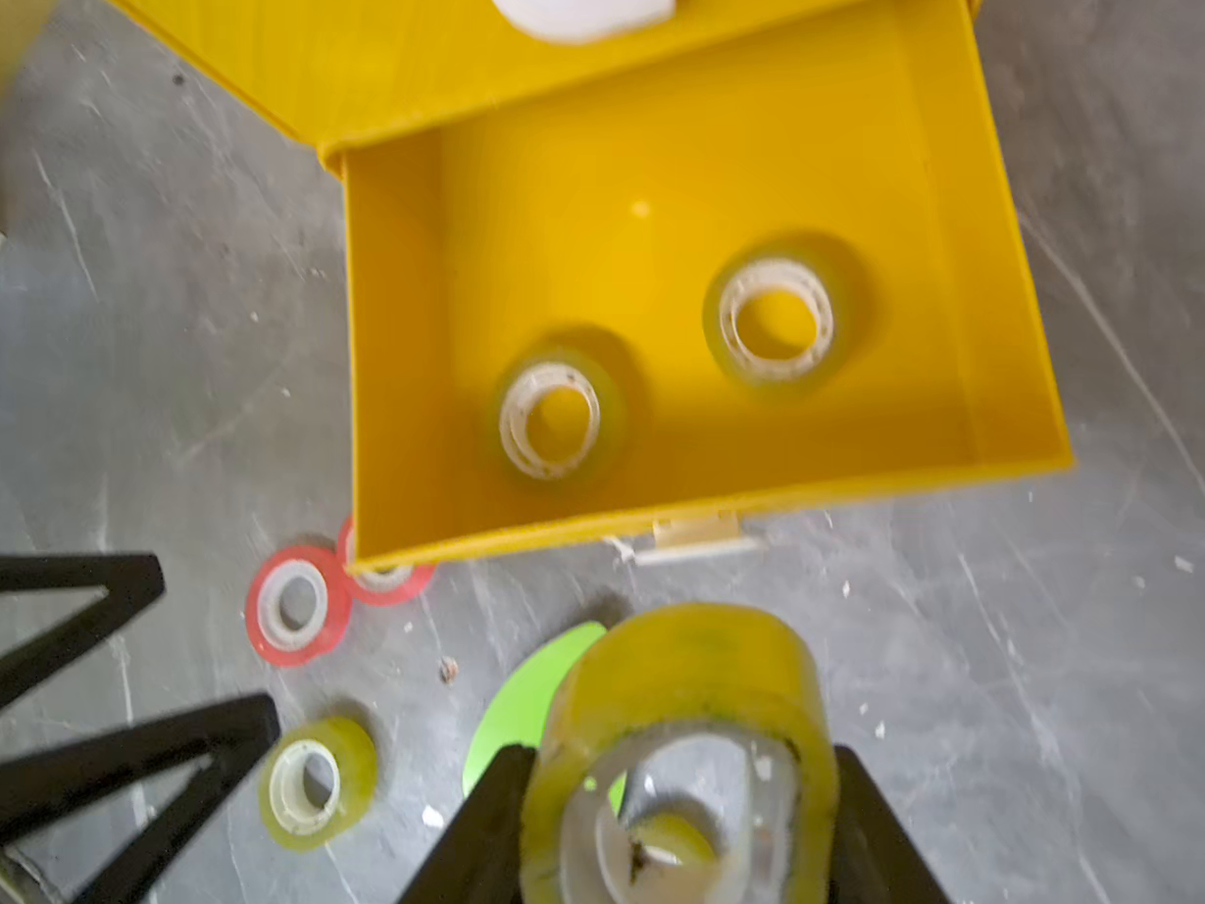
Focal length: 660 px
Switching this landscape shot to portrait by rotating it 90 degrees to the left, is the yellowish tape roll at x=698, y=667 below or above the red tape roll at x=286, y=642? above
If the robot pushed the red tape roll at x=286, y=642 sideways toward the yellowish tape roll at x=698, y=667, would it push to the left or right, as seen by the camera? right
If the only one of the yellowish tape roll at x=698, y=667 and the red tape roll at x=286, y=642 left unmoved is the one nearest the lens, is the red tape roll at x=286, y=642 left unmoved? no
